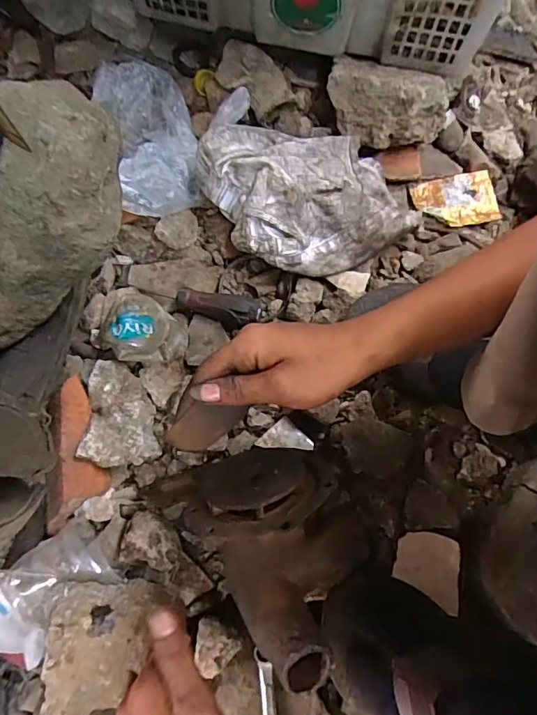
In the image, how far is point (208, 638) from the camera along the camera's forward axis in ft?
1.375

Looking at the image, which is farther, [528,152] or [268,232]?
[528,152]

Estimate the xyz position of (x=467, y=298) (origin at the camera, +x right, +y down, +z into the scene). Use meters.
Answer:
(0.137, -0.040, 0.330)

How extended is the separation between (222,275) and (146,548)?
31.1cm

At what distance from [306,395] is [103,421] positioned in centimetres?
23.4

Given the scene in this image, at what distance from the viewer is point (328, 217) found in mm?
535

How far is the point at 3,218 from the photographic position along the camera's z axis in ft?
1.229

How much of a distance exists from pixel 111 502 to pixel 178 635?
0.199 m

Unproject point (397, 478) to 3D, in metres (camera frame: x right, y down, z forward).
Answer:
(0.133, 0.125, 0.498)

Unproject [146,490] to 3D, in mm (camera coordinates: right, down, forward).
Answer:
(-120, 131, 471)

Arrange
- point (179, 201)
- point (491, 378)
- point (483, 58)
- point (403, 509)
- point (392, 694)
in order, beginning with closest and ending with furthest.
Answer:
point (491, 378) → point (392, 694) → point (403, 509) → point (179, 201) → point (483, 58)

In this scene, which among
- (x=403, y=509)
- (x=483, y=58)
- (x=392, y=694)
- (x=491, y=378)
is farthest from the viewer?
(x=483, y=58)

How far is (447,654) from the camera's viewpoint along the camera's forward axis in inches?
16.14

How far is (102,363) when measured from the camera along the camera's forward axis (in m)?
0.485

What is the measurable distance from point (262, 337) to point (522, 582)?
12.56 inches

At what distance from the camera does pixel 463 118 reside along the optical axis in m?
0.628

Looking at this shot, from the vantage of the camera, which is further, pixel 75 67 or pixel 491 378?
pixel 75 67

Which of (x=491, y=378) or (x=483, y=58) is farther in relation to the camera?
(x=483, y=58)

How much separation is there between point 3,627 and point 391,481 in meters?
0.383

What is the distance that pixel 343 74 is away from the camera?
1.829ft

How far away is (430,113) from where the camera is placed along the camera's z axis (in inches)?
22.53

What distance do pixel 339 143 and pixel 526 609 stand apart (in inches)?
20.50

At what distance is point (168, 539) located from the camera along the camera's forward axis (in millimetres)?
452
